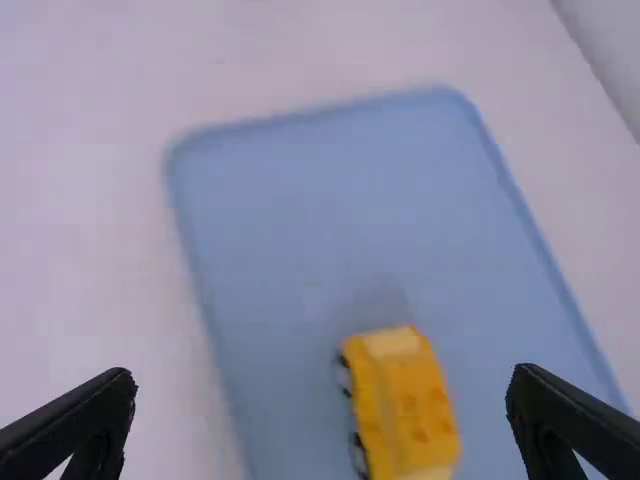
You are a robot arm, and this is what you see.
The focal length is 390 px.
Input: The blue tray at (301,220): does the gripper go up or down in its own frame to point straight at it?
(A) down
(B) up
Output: (A) down
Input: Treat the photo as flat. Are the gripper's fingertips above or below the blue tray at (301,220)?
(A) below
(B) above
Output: (A) below
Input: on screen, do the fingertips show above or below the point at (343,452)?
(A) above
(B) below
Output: (A) above
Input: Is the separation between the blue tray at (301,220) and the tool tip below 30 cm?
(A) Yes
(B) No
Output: (A) Yes
